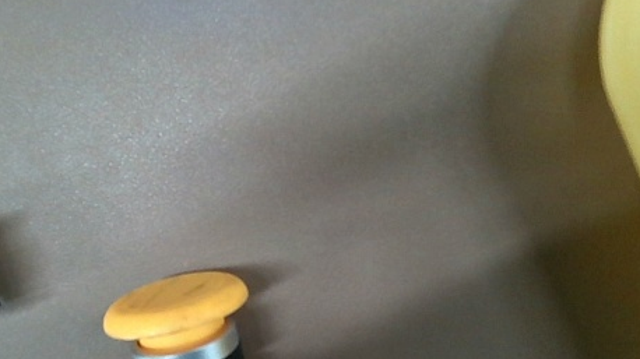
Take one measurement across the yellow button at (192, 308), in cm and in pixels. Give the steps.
Actual size ≈ 3.7 cm
Edge pixels: (111, 336), (247, 290)
Size in pixels = sqrt((247 - 111)^2 + (336 - 290)^2) = 144 px
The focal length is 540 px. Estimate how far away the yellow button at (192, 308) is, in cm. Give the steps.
Depth = focal length * actual size / size in pixels = 540 * 3.7 / 144 = 13.9 cm
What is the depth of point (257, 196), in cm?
15.5
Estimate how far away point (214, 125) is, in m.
0.152
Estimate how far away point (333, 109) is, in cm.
14.6
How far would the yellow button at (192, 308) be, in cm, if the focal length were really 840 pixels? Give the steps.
Depth = focal length * actual size / size in pixels = 840 * 3.7 / 144 = 21.6 cm
